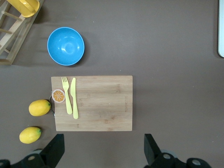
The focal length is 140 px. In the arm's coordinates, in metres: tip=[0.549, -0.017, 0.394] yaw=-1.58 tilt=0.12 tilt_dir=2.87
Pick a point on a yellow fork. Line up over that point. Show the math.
Yellow fork: pixel (66, 94)
Going straight down, the gripper lands at: (113, 81)
Gap right in the picture ≈ -0.191 m
Gap up in the picture ≈ -0.052 m
Picture right, in the arm's axes = (cos(yaw), sin(yaw)) = (cos(-1.58), sin(-1.58)) = (-0.009, -1.000)
Picture up, in the arm's axes = (-sin(yaw), cos(yaw)) = (1.000, -0.009)
Move = gap right * picture right + gap up * picture up = -0.191 * (-0.009, -1.000) + (-0.052) * (1.000, -0.009) = (-0.050, 0.191) m
New position = tip + move = (0.549, -0.017) + (-0.050, 0.191) = (0.499, 0.174) m
Length of the move = sqrt((-0.050)^2 + 0.191^2) = 0.197 m
Lined up before the move (within 0.02 m)? 0.197 >= 0.02, so no
